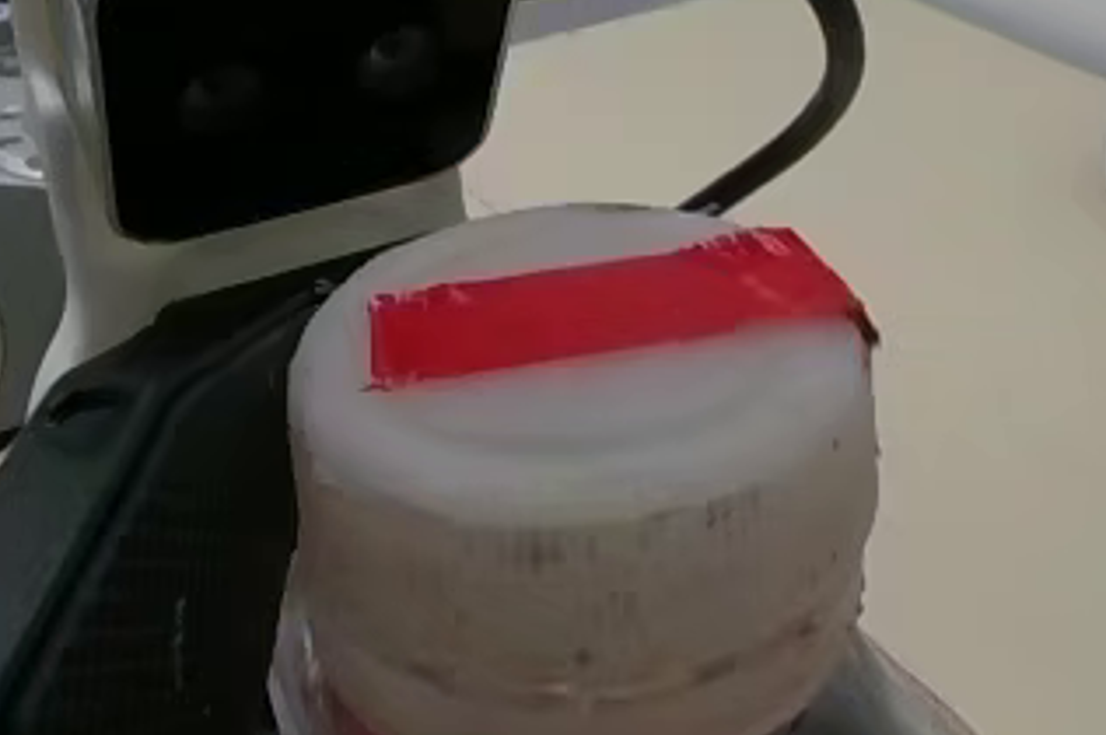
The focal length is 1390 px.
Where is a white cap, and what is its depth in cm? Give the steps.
Pixel: (582, 575)
Opposite edges: (302, 498), (873, 498)
Size in pixels = 873 - 302 = 571 px
Real size ~ 3.5 cm
Distance = focal length * real size / size in pixels = 1390 * 3.5 / 571 = 8.5 cm
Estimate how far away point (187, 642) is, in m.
0.073
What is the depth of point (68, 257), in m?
0.138
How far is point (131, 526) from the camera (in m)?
0.068
